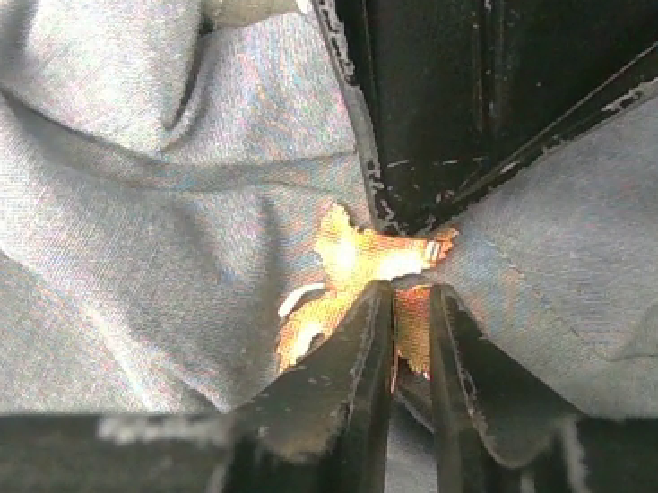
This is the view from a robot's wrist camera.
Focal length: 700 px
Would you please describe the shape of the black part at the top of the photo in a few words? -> A wedge tapering downward
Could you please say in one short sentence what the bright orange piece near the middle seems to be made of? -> It seems to be made of a shiny woven material.
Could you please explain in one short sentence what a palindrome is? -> A palindrome is a word or phrase that reads the same forwards and backwards.
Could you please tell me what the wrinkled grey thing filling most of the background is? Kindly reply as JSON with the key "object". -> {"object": "cloth"}
Distance from the jaw tips to the shirt cloth at (33,146) along the approach axis, in cm? -> 1.1 centimeters
Left/right offset of the small orange brooch at (346,264) with respect to the end effector, in cm? -> 1.3 centimeters to the left
Need the left-right offset of the shirt cloth at (33,146) wrt the fingertips. Measure in cm. -> 6.9 centimeters to the left
